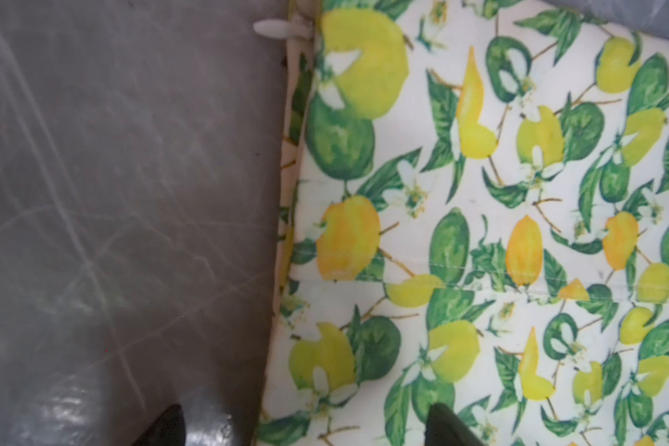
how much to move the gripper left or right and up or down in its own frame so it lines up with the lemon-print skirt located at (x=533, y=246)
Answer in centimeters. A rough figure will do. Right 8 cm, then up 3 cm.
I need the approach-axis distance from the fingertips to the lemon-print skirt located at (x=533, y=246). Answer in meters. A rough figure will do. 0.05 m.
